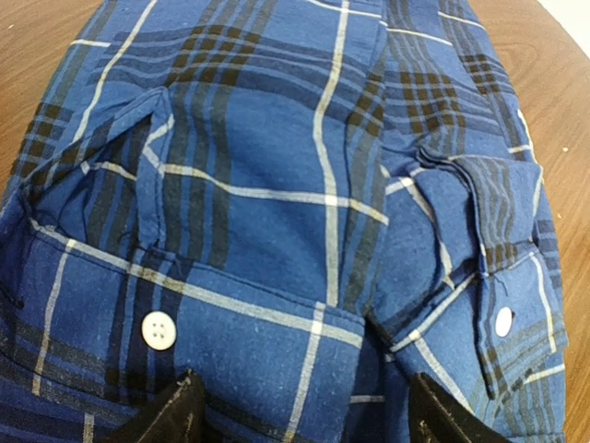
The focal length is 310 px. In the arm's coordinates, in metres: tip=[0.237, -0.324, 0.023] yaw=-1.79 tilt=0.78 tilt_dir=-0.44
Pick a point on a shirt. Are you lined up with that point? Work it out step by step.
Shirt: pixel (276, 185)
Spot straight below the gripper: (306, 391)
Error right in the picture ≈ -0.014 m
Error up in the picture ≈ 0.067 m
Picture right, in the arm's axes = (cos(yaw), sin(yaw)) = (cos(-1.79), sin(-1.79)) = (-0.217, -0.976)
Picture up, in the arm's axes = (-sin(yaw), cos(yaw)) = (0.976, -0.217)
Move = error right × picture right + error up × picture up = -0.014 × (-0.217, -0.976) + 0.067 × (0.976, -0.217) = (0.068, -0.001) m
Goal = tip + move = (0.237, -0.324) + (0.068, -0.001) = (0.305, -0.325) m
Length of the move = √(0.068² + (-0.001)²) = 0.068 m
Lined up (within 0.02 m)? 0.068 ≥ 0.02, so no
